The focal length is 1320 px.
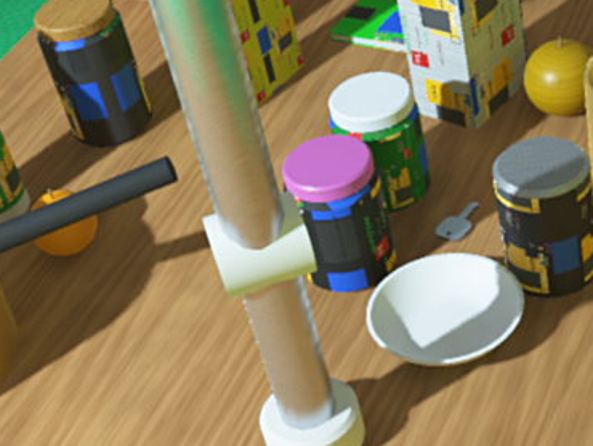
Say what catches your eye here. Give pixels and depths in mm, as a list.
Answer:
- jar (93,68): 1264 mm
- can (547,215): 970 mm

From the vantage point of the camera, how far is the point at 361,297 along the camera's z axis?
1.076m

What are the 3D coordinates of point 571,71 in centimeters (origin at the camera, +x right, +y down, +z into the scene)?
(24.5, -13.5, 116.4)

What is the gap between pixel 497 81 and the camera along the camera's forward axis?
122.3 cm

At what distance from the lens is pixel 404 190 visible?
3.722 ft

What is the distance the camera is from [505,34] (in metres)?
1.211

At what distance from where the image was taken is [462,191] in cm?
115.5

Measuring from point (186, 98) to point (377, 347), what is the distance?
356 millimetres

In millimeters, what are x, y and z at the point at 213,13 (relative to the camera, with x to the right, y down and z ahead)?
(-43, -109, 695)

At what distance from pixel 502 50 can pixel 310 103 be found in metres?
0.206

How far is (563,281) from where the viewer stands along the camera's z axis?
101.0 centimetres

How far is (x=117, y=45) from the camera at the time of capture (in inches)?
50.01

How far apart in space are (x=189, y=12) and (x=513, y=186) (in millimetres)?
364

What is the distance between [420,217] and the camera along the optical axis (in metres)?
1.140
